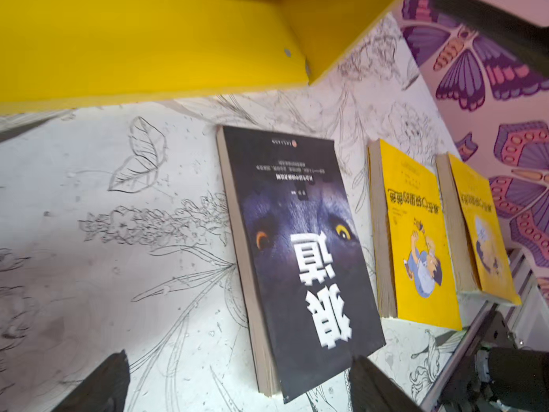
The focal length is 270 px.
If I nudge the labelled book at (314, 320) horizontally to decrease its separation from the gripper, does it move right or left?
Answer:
left
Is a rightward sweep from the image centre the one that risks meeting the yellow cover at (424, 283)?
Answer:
yes
